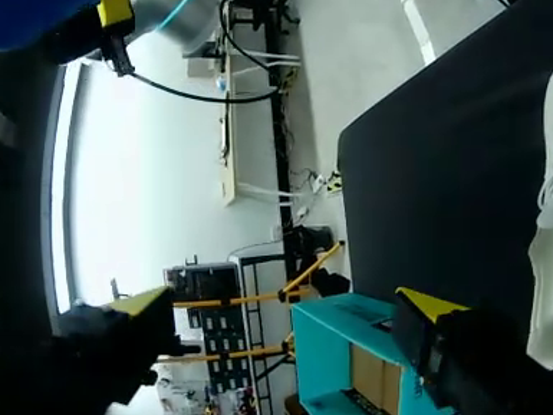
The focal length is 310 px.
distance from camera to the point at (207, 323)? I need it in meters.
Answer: 2.573 meters
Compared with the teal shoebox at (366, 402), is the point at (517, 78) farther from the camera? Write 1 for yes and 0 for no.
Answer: 0
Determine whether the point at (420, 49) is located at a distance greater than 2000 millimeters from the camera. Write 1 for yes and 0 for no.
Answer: 0
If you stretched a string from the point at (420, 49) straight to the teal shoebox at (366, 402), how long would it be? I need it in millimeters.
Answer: 1550 millimeters
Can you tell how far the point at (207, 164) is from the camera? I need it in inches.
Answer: 122.0 inches
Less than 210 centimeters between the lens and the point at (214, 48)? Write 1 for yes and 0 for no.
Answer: 0
